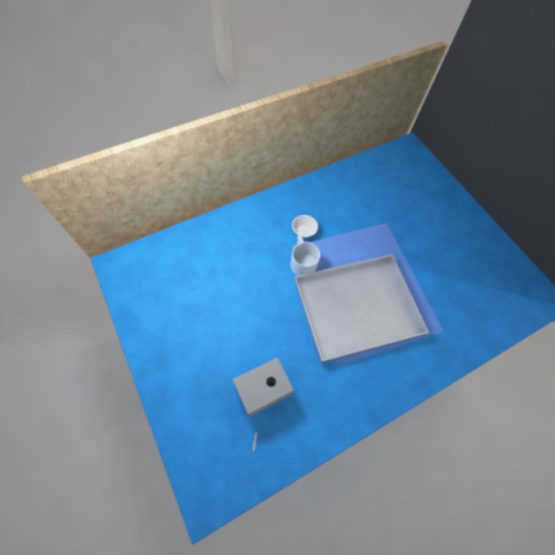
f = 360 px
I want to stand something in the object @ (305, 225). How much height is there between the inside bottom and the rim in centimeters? 3
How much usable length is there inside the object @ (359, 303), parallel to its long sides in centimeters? 29
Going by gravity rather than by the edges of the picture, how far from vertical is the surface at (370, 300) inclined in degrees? 90
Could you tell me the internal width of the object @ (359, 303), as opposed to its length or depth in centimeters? 23
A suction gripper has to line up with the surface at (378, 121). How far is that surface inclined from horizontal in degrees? 90
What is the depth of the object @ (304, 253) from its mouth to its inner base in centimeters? 6
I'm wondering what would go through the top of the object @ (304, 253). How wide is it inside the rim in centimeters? 7
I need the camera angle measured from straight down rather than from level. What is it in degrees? 26
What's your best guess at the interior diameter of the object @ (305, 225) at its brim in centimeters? 7
